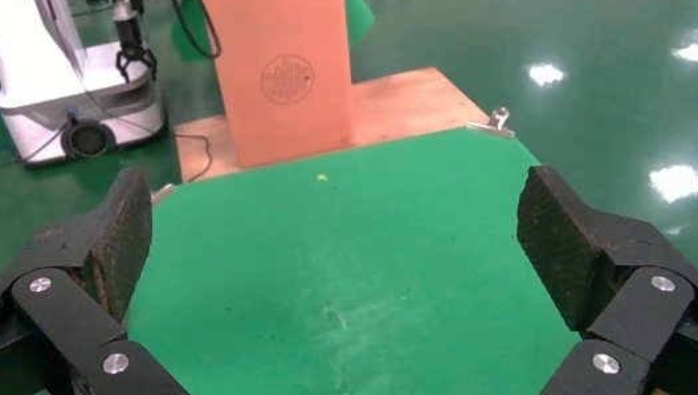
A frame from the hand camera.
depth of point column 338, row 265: 67.8 cm
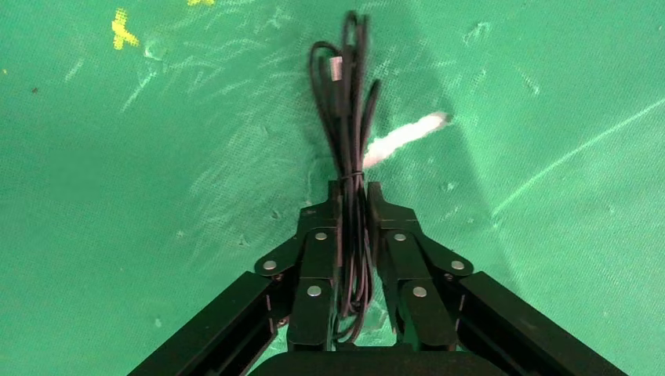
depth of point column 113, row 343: 17.3 cm
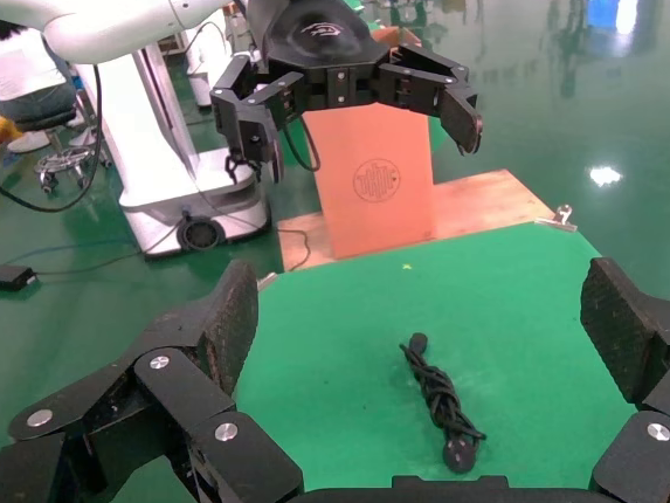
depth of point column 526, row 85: 251.7 cm
